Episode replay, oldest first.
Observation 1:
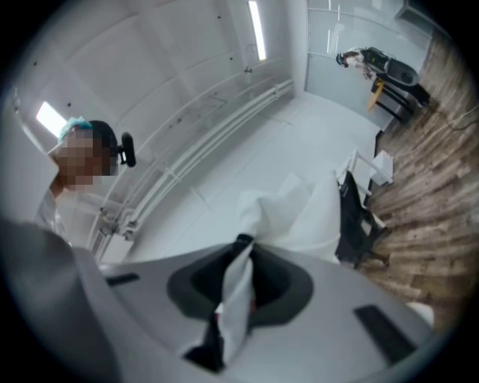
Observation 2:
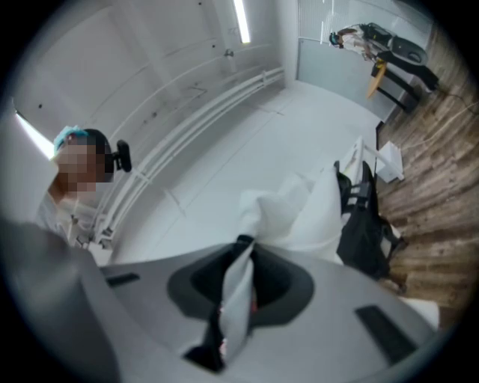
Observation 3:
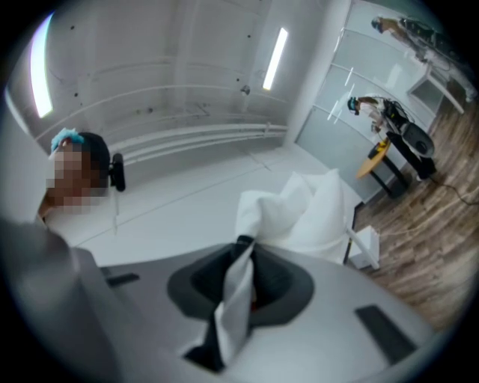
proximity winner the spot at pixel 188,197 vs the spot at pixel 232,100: The spot at pixel 188,197
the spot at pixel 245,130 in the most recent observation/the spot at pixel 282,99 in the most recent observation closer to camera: The spot at pixel 245,130 in the most recent observation
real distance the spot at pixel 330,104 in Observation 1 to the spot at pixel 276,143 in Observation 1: 2.1 meters
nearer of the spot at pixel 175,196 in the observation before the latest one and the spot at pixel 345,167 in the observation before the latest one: The spot at pixel 345,167 in the observation before the latest one
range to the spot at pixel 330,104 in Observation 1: 2.1 meters
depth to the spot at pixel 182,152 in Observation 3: 2.0 meters
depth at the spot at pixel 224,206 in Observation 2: 1.5 meters
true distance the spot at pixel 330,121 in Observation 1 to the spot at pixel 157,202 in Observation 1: 4.1 meters
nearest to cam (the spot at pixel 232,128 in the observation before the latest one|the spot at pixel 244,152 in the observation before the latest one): The spot at pixel 244,152 in the observation before the latest one
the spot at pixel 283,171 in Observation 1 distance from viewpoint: 1.9 meters
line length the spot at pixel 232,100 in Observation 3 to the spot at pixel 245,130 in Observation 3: 1.1 meters
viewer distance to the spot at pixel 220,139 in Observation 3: 1.8 meters
